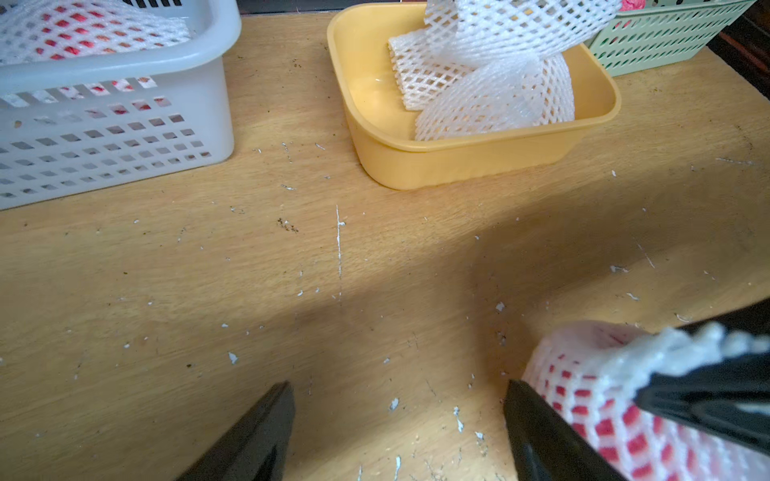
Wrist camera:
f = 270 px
Q1. Is the white basket @ (81,141) most distant from the right or left edge of the photo?
A1. right

Q2. Is the part of the white basket @ (81,141) lost if only the right half of the frame is kept?
A2. yes

